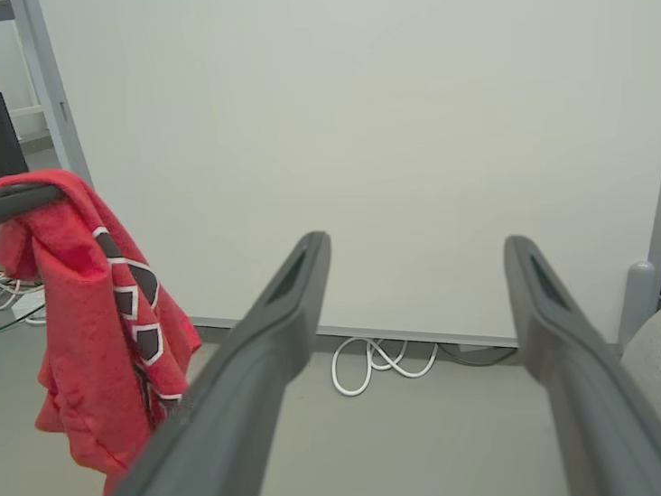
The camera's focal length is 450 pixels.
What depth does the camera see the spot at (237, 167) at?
780 millimetres
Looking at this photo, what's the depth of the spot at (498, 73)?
572 millimetres
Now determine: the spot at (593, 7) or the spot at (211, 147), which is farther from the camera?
The spot at (211, 147)
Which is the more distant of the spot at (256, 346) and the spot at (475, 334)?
The spot at (475, 334)
